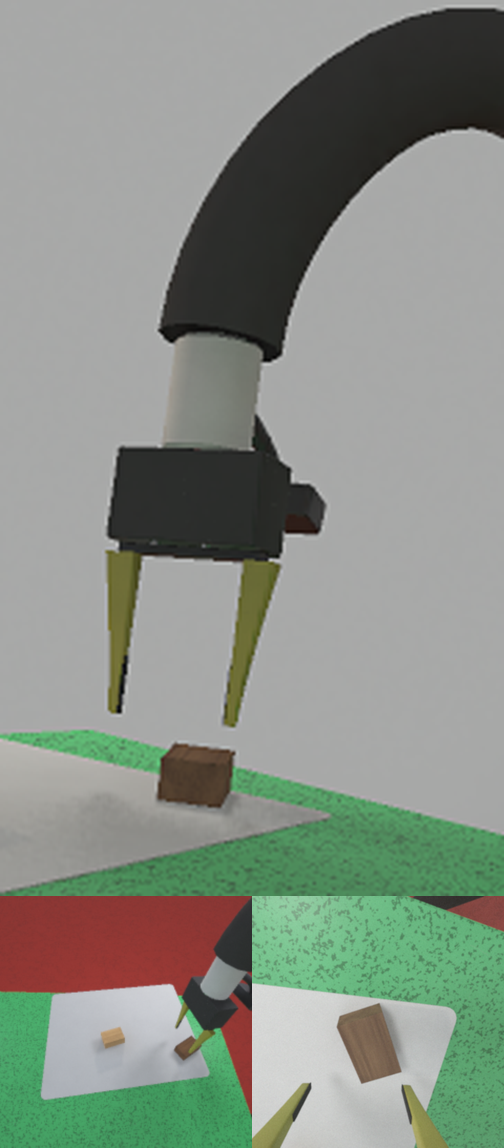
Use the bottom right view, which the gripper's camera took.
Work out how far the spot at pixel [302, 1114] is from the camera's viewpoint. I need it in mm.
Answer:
Looks like 219 millimetres.
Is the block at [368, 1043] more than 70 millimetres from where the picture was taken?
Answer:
Yes.
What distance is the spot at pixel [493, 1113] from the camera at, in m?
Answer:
The spot at pixel [493, 1113] sits about 0.244 metres away.
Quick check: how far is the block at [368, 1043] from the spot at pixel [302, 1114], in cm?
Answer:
approx 13.1 centimetres
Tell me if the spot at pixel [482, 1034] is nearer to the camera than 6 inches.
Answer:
No.
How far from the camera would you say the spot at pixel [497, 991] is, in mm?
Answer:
Around 183 millimetres.
